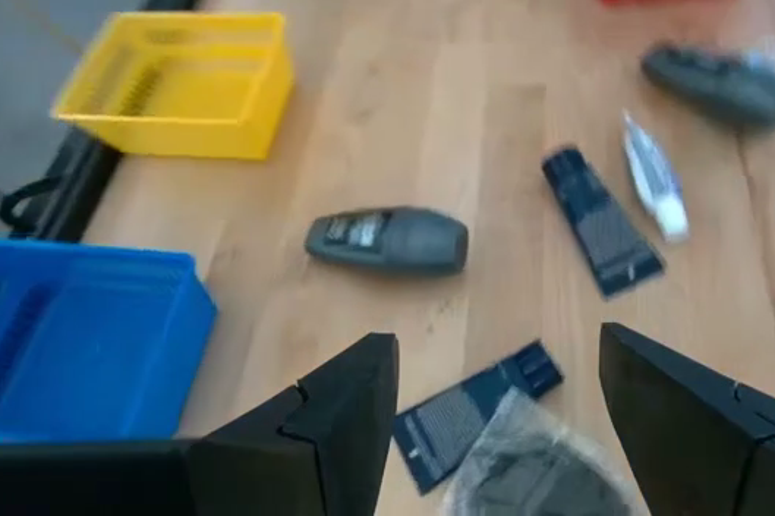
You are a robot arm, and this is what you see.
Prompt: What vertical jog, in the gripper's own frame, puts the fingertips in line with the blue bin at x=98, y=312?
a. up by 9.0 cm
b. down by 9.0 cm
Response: b. down by 9.0 cm

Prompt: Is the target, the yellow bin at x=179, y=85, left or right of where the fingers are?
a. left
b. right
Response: a. left

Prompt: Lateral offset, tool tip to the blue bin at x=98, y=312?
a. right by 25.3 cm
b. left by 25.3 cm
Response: b. left by 25.3 cm

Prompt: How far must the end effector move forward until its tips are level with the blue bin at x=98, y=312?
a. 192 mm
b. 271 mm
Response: a. 192 mm

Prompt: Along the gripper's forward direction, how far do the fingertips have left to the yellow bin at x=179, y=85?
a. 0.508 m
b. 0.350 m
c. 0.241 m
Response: b. 0.350 m

